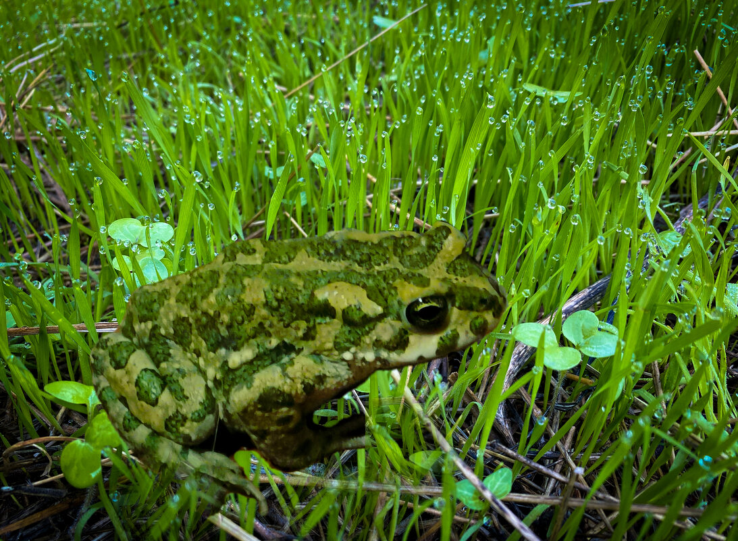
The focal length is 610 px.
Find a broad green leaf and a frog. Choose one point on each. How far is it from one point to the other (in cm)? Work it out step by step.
Broad green leaf: at (69, 391), depth ≈ 10.6 cm
Frog: at (283, 343), depth ≈ 10.2 cm
Gap in the image plane ≈ 3.9 cm
Depth gap = 10.6 - 10.2 = 0.4 cm
Straight-line distance = √(gap in the image plane² + depth gap²) = √(3.9² + 0.4²) = 3.9 cm
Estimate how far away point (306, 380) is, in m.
0.100
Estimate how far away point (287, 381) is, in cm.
9.9
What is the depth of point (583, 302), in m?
0.135
